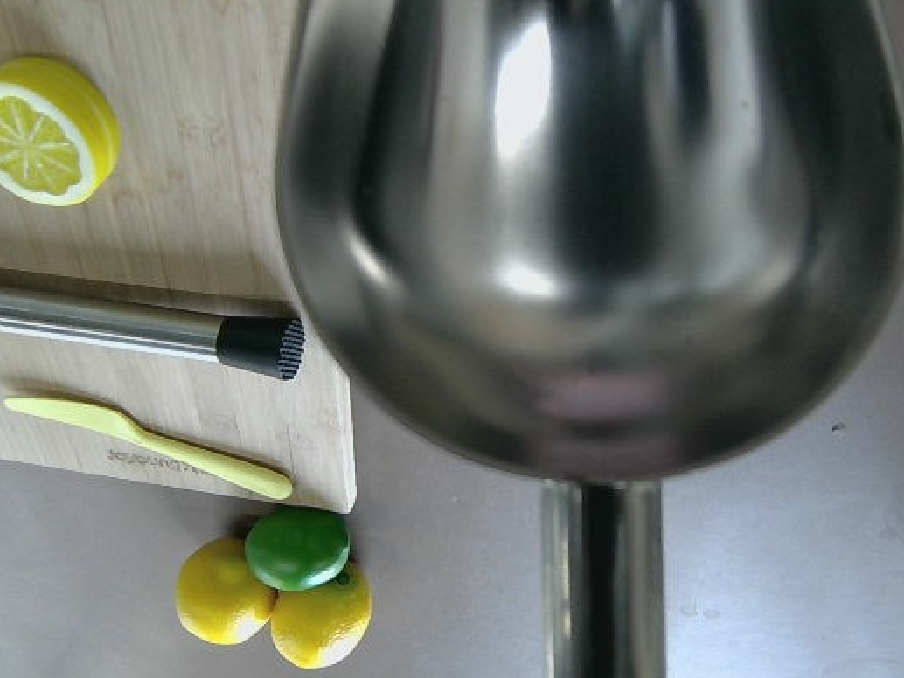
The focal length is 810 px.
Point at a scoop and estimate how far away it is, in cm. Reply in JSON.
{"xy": [591, 186], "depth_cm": 10.3}
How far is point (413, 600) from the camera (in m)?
0.60
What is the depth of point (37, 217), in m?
0.40
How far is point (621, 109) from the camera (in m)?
0.10
